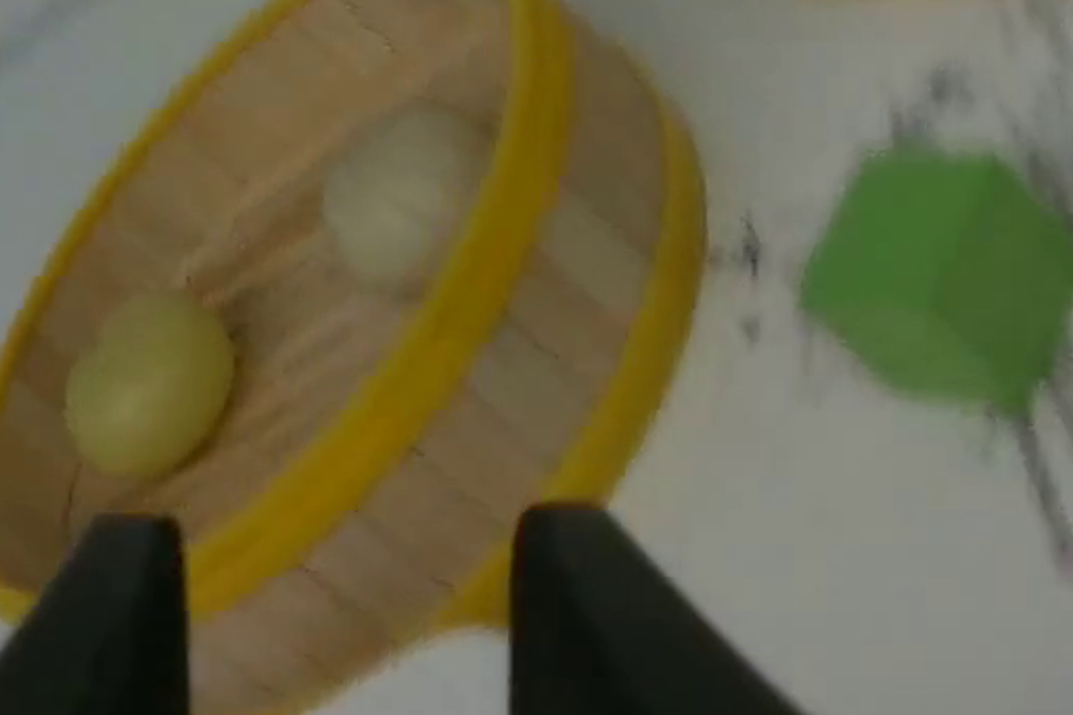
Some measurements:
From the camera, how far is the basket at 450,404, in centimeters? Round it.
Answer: 42
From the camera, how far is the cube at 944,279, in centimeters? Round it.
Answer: 35
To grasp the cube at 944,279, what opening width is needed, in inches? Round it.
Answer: 2
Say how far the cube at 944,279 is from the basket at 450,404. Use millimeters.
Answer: 111
